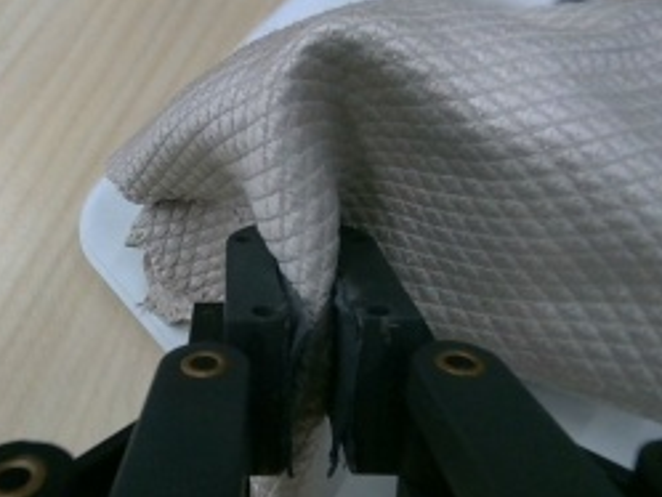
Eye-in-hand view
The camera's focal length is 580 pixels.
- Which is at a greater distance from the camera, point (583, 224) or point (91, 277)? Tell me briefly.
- I think point (91, 277).
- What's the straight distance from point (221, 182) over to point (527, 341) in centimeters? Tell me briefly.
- It comes to 5.6 cm.
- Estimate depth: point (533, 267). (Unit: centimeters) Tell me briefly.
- Close to 9.0 cm.
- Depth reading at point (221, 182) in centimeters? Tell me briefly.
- Depth: 9.7 cm.
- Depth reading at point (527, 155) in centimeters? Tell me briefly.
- 8.0 cm or so.
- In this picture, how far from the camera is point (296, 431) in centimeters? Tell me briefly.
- I'd estimate 8.9 cm.
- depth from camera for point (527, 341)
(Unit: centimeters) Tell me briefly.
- The camera is 9.7 cm from point (527, 341).
